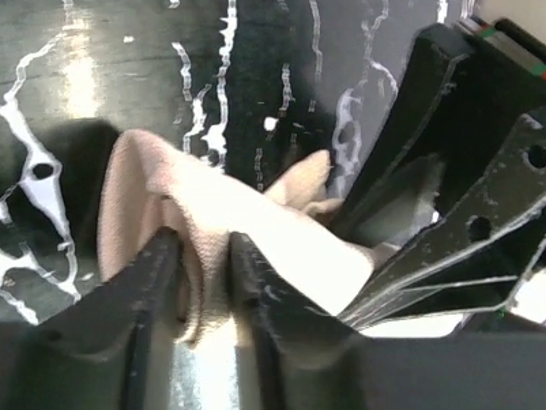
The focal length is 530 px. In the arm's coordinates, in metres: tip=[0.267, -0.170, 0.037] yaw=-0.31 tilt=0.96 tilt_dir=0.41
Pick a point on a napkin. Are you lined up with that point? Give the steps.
Napkin: at (172, 184)
Where the gripper would land if lowered vertically: (138, 215)
Error right in the picture: about -0.008 m (measured parallel to the ground, though from here the point appears right of the landing spot)
Error up in the picture: about 0.018 m
Picture right, in the arm's axes = (cos(yaw), sin(yaw)) = (cos(-0.31), sin(-0.31)) = (0.952, -0.305)
Picture up, in the arm's axes = (-sin(yaw), cos(yaw)) = (0.305, 0.952)
Move = error right * picture right + error up * picture up = -0.008 * (0.952, -0.305) + 0.018 * (0.305, 0.952) = (-0.002, 0.020) m
New position = tip + move = (0.267, -0.170) + (-0.002, 0.020) = (0.265, -0.150) m
Distance to move = sqrt((-0.002)^2 + 0.020^2) = 0.02010 m
Lined up (within 0.02 m)? 0.02010 >= 0.02, so no
